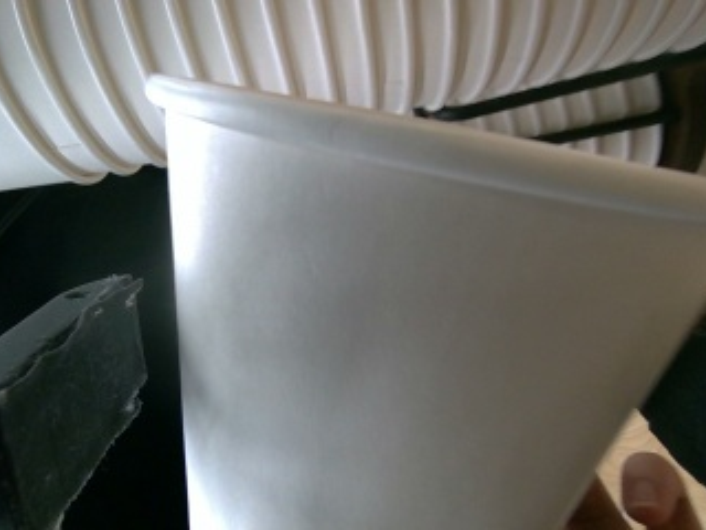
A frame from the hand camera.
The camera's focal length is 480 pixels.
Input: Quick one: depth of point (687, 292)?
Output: 2.2 inches
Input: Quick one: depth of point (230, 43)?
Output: 5.8 inches
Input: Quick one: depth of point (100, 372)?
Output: 2.7 inches
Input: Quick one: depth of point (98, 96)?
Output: 6.1 inches
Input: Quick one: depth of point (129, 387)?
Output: 3.0 inches
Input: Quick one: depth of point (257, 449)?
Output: 2.6 inches
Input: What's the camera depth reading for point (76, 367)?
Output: 2.5 inches
